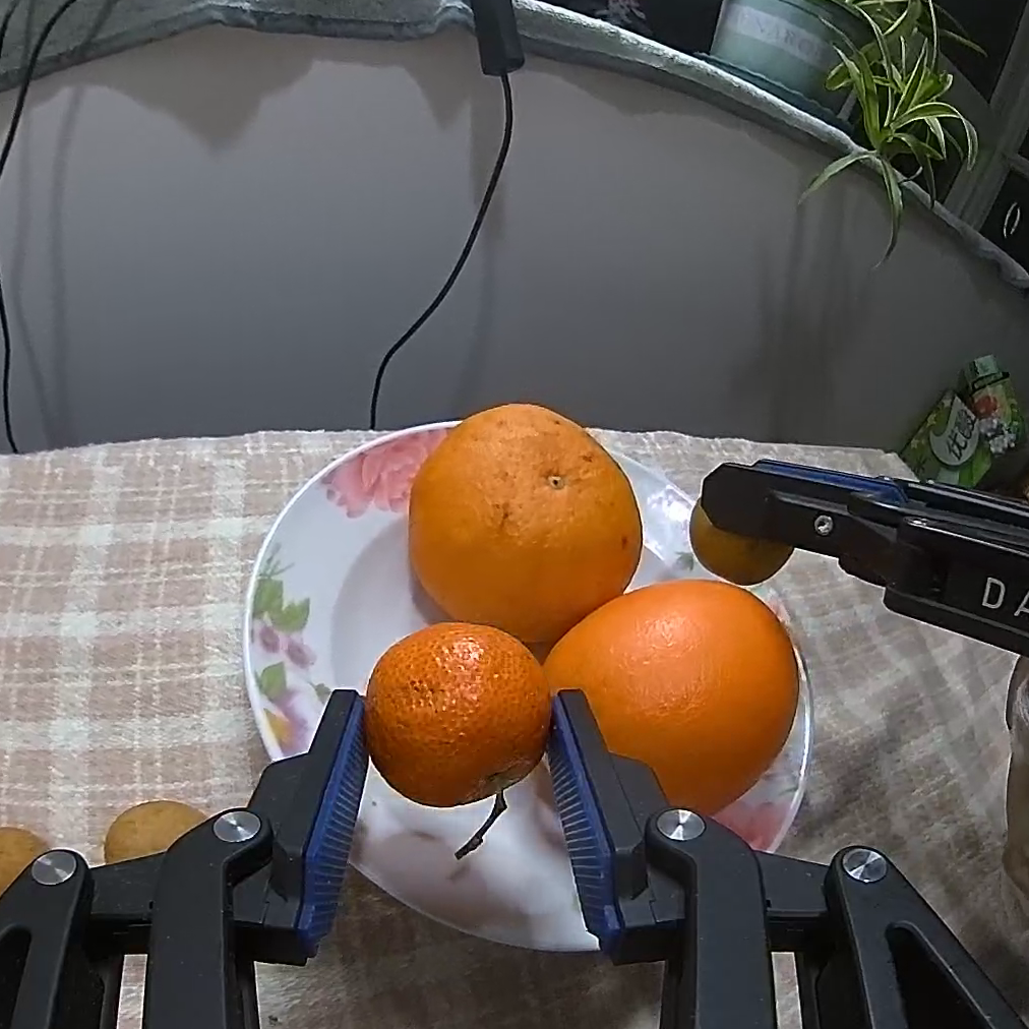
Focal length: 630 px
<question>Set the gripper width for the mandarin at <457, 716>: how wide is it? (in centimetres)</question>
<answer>Probably around 3.5 cm.</answer>
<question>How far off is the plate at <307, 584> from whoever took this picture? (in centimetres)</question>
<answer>Depth: 17.3 cm.</answer>
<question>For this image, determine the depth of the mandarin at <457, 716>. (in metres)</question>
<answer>About 0.103 m from the camera.</answer>
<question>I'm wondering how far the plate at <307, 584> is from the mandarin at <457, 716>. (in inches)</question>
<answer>About 3.3 in, straight-line.</answer>
